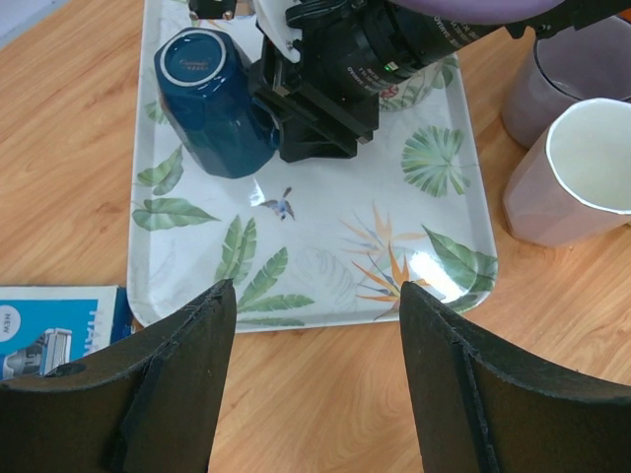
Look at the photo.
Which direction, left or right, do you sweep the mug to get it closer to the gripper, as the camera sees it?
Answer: right
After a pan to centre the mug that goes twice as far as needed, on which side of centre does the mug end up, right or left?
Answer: right
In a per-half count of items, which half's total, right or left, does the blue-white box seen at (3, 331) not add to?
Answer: right
